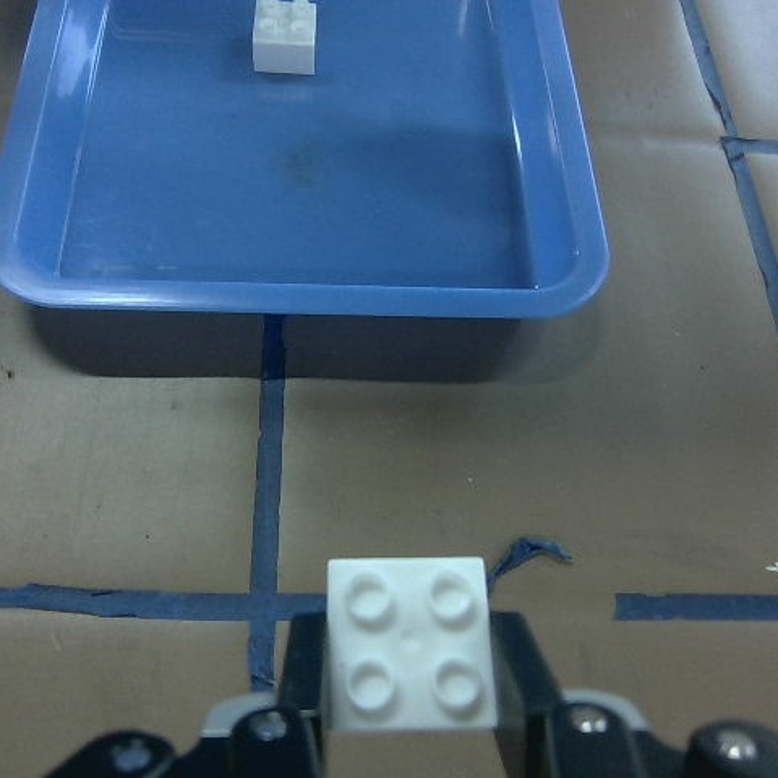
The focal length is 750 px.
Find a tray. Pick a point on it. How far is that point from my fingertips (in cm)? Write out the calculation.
Where the fingertips would meet: at (408, 662), depth ≈ 16.0 cm
Tray: at (410, 179), depth ≈ 37.0 cm
Ahead = object depth - fingertip depth = 37.0 - 16.0 = 21.0 cm
Right of the fingertips ≈ 1.7 cm
Down from the fingertips ≈ -16.2 cm
Total distance = sqrt(ahead^2 + right^2 + down^2) = sqrt(21.0^2 + 1.7^2 + (-16.2)^2) = 26.6 cm
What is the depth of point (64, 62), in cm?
35.9
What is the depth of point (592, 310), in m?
0.346
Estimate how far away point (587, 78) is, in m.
0.413
